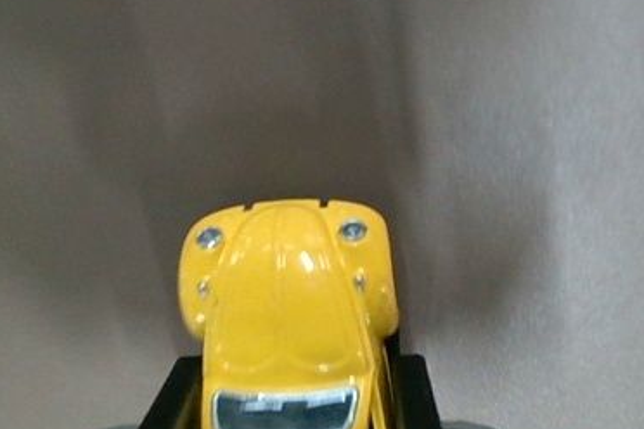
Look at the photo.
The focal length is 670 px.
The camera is 15.0 centimeters above the tabletop.
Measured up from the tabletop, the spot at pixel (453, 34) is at 0.0 centimeters.
